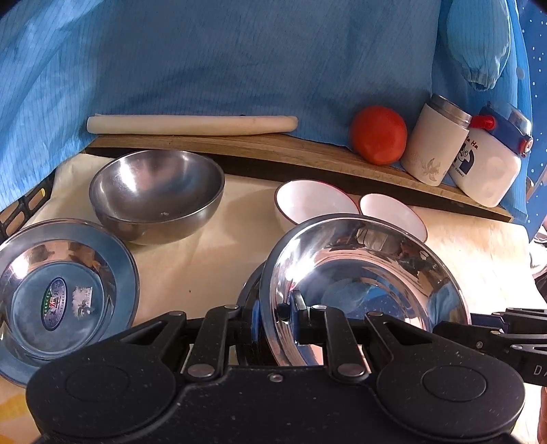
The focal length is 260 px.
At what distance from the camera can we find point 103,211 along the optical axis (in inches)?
6.54

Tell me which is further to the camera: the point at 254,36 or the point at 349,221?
the point at 254,36

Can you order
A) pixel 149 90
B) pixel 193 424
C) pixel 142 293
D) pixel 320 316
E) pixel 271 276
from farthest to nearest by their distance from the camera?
pixel 149 90 → pixel 142 293 → pixel 271 276 → pixel 320 316 → pixel 193 424

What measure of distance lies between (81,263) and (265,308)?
168 millimetres

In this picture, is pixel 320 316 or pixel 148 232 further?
pixel 148 232

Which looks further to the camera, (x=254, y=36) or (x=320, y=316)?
(x=254, y=36)

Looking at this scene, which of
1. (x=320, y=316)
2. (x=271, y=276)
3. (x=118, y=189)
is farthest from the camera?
(x=118, y=189)

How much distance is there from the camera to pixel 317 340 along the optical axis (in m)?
0.098

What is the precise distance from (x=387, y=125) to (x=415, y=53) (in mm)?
99

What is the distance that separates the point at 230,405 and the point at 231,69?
11.87 inches

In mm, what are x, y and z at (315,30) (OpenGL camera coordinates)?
(44, 225, -218)

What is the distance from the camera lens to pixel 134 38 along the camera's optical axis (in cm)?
17.5

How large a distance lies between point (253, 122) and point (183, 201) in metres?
0.108

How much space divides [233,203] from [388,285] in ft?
0.575

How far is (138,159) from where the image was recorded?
22.2 centimetres

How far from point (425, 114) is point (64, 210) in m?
0.419

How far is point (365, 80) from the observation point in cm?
24.4

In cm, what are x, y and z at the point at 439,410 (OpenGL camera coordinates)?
(3.5, -3.9, -3.7)

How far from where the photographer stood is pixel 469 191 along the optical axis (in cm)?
28.3

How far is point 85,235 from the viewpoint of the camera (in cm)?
18.1

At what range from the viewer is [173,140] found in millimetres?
235

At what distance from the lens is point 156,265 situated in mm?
198

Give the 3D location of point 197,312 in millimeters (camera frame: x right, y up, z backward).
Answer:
(-58, -58, -177)
